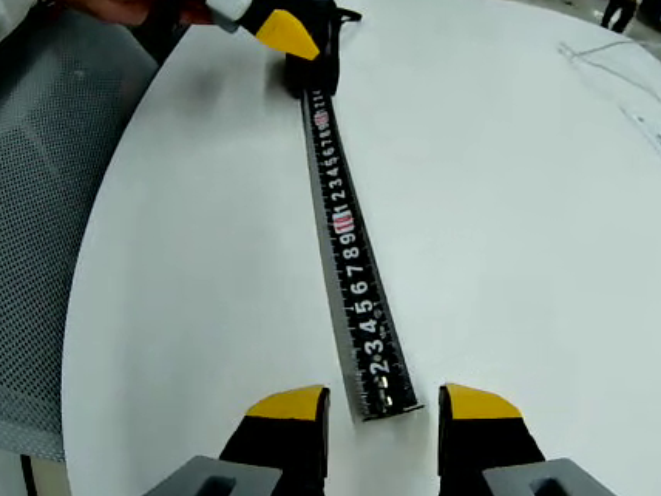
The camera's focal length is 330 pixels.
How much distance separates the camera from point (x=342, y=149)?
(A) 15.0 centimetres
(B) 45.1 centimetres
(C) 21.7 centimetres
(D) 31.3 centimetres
(C) 21.7 centimetres

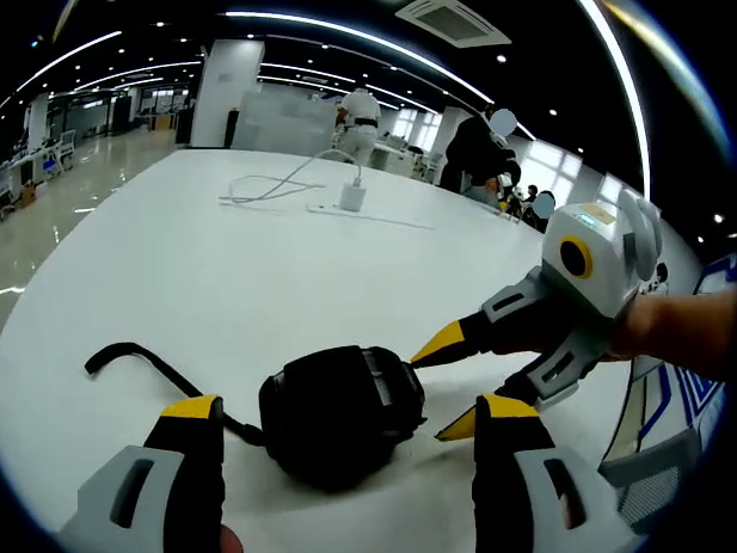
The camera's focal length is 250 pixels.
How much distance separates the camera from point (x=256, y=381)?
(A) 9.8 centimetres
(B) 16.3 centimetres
(B) 16.3 centimetres

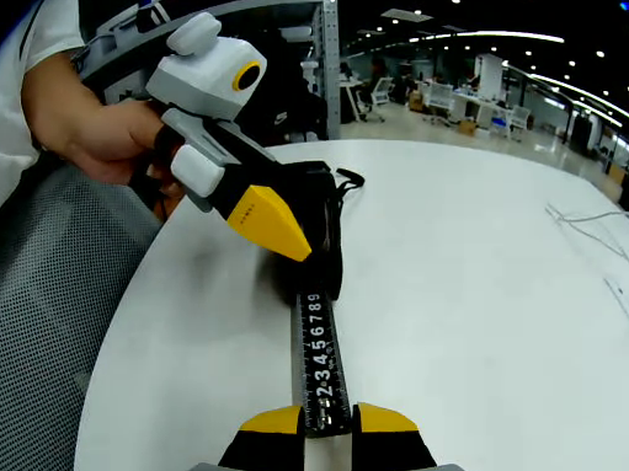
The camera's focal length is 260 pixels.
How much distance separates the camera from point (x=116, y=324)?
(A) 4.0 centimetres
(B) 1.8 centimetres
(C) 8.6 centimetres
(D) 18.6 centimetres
(D) 18.6 centimetres

